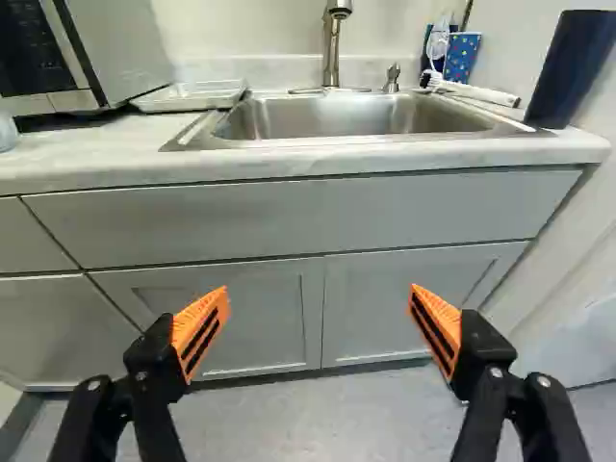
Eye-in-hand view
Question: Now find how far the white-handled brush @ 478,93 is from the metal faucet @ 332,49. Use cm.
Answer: 41.1

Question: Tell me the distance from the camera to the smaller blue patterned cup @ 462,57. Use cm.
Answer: 62.6

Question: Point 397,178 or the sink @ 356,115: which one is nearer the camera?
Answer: point 397,178

